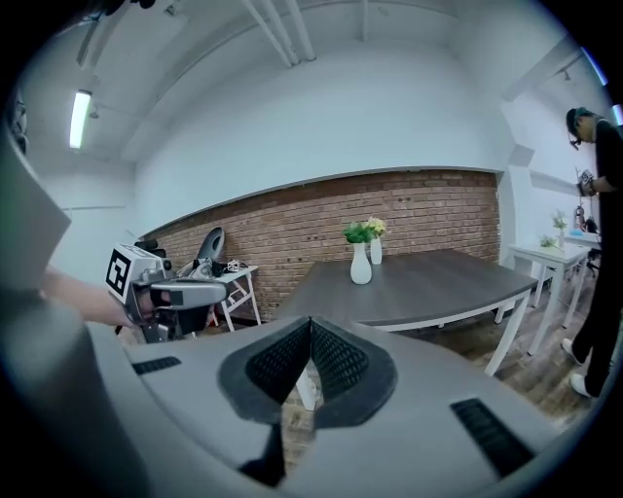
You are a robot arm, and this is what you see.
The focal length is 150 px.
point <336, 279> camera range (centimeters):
81.9
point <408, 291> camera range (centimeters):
54.7
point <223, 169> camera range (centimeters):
121.1
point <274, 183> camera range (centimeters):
112.0
